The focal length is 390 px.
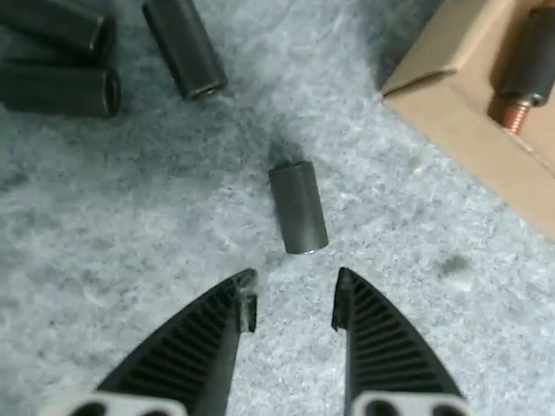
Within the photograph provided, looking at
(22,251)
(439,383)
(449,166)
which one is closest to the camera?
(439,383)

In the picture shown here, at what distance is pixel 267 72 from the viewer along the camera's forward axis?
0.154 metres

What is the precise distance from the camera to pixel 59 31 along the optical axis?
128 mm

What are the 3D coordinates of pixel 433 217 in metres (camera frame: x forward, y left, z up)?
(0.174, -0.064, -0.004)

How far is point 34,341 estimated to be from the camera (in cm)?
15.0

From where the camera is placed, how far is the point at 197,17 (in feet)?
0.448

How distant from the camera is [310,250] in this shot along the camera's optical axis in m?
0.151

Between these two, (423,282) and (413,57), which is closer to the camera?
(413,57)

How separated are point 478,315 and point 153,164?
16.0cm

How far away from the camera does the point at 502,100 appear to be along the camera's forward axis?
168 millimetres

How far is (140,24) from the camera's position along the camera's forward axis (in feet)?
0.474

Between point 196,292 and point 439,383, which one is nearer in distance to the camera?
point 439,383

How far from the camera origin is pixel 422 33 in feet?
0.521

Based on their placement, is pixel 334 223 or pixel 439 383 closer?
pixel 439 383

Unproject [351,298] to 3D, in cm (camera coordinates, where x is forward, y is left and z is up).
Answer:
(11.2, -1.8, -2.6)

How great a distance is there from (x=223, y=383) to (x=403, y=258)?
10.4cm

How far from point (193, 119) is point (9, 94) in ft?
0.196

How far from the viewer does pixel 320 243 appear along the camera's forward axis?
0.152 meters

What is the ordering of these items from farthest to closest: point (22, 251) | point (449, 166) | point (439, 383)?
point (449, 166), point (22, 251), point (439, 383)

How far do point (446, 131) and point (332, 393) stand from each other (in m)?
0.121

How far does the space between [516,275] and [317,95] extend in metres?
0.126

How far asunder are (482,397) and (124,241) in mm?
180

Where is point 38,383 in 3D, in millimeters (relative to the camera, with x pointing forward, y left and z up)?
(152, 97, -68)
